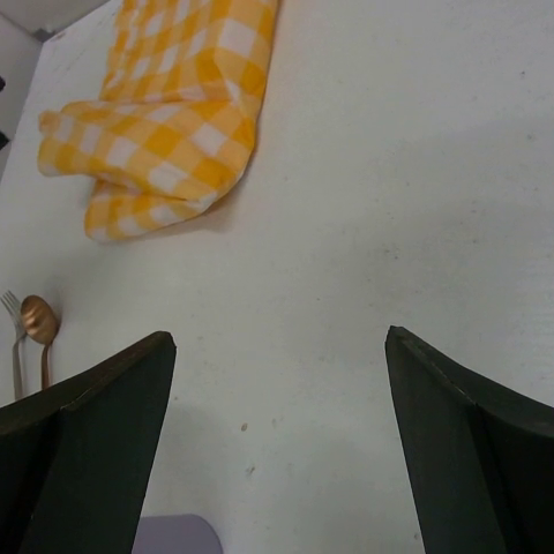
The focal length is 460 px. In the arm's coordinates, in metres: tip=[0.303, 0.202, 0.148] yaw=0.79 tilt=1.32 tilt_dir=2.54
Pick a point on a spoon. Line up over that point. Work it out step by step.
Spoon: at (40, 322)
Going straight down, the gripper lands at: (416, 387)
Error right in the picture ≈ -0.369 m
Error up in the picture ≈ 0.096 m
Picture right, in the arm's axes = (cos(yaw), sin(yaw)) = (cos(0.79), sin(0.79)) = (0.704, 0.710)
Picture up, in the arm's axes = (-sin(yaw), cos(yaw)) = (-0.710, 0.704)
Move = error right * picture right + error up * picture up = -0.369 * (0.704, 0.710) + 0.096 * (-0.710, 0.704) = (-0.328, -0.194) m
Goal = tip + move = (0.303, 0.202) + (-0.328, -0.194) = (-0.025, 0.008) m
Length of the move = sqrt((-0.328)^2 + (-0.194)^2) = 0.381 m
Lined up already (within 0.02 m)? 0.381 >= 0.02, so no
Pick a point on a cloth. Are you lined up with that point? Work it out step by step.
Cloth: at (163, 141)
Going straight down, the gripper lands at: (416, 387)
Error right in the picture ≈ -0.161 m
Error up in the picture ≈ 0.198 m
Picture right, in the arm's axes = (cos(yaw), sin(yaw)) = (cos(0.79), sin(0.79)) = (0.704, 0.710)
Picture up, in the arm's axes = (-sin(yaw), cos(yaw)) = (-0.710, 0.704)
Move = error right * picture right + error up * picture up = -0.161 * (0.704, 0.710) + 0.198 * (-0.710, 0.704) = (-0.254, 0.025) m
Goal = tip + move = (0.303, 0.202) + (-0.254, 0.025) = (0.049, 0.227) m
Length of the move = sqrt((-0.254)^2 + 0.025^2) = 0.255 m
Lined up (within 0.02 m)? 0.255 >= 0.02, so no
